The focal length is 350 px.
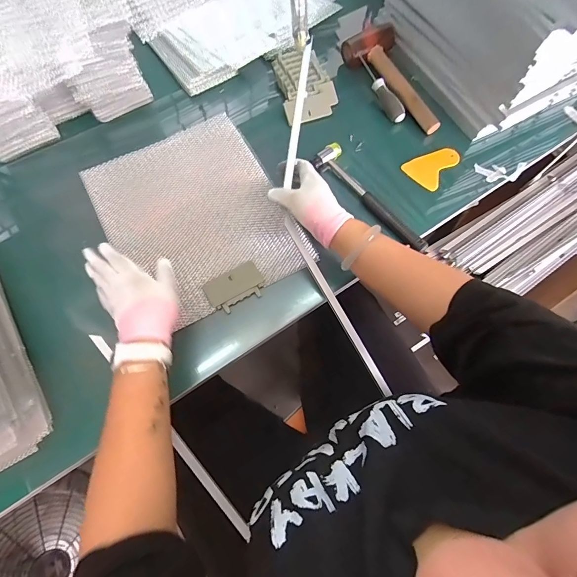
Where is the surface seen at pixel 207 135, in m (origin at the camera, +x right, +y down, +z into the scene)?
(-0.144, -0.273, 0.632)

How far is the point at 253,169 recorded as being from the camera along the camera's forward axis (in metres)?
0.608

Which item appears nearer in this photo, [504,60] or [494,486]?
[494,486]

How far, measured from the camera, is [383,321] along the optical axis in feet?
2.249

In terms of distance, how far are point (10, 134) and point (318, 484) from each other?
67.8cm

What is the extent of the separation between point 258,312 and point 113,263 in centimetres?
20.8

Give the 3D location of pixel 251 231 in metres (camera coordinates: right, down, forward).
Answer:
(-0.059, -0.092, 0.570)

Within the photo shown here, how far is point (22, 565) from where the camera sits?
74.7 cm

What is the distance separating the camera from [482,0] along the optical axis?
513 millimetres

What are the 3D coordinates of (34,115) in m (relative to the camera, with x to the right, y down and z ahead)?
(-0.401, -0.274, 0.561)

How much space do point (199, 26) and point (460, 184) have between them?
607 mm

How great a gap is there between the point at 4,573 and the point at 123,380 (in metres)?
0.709

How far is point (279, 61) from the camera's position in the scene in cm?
67.4

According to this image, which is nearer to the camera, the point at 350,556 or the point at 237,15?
the point at 350,556

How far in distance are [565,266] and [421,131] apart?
62.8 centimetres

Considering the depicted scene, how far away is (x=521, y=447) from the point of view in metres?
0.245

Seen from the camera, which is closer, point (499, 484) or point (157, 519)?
point (499, 484)

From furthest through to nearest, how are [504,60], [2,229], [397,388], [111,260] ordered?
[2,229] → [397,388] → [504,60] → [111,260]

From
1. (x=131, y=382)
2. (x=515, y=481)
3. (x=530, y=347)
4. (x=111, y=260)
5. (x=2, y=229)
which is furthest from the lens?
(x=2, y=229)

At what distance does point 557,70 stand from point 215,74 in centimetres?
57.5

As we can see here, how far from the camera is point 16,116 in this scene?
0.546m

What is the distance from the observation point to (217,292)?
530 mm

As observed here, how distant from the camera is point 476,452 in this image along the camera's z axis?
0.258m
